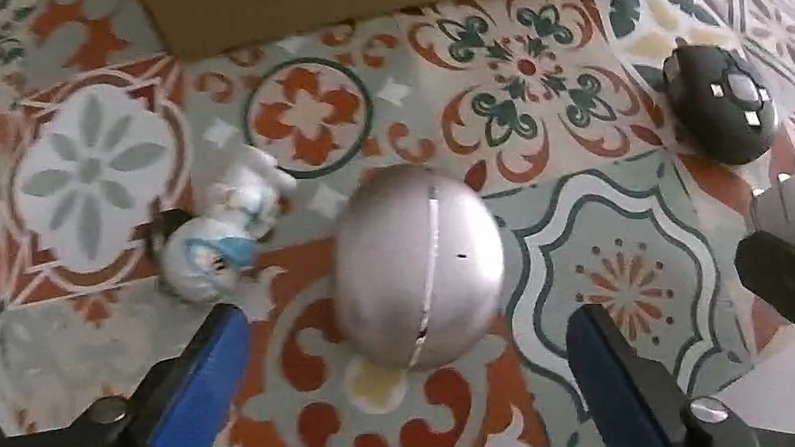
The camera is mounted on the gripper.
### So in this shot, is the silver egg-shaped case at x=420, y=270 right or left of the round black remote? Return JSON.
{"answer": "left"}

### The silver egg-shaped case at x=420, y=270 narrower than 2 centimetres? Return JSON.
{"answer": false}

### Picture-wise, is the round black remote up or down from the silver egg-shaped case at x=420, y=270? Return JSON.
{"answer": "up"}

